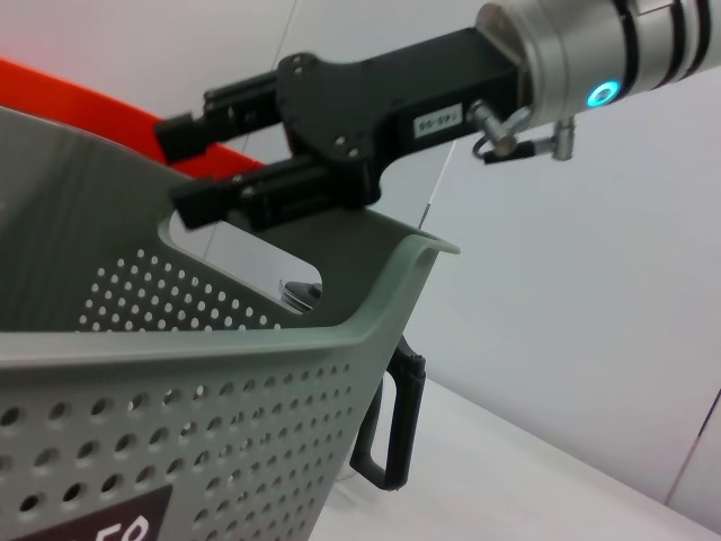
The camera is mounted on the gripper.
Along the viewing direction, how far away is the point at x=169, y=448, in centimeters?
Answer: 17.3 cm
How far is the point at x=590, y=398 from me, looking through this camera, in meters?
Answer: 0.808 m
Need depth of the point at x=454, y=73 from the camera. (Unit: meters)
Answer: 0.284 m
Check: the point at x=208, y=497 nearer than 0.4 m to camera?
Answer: Yes
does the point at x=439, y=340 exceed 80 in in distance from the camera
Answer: No
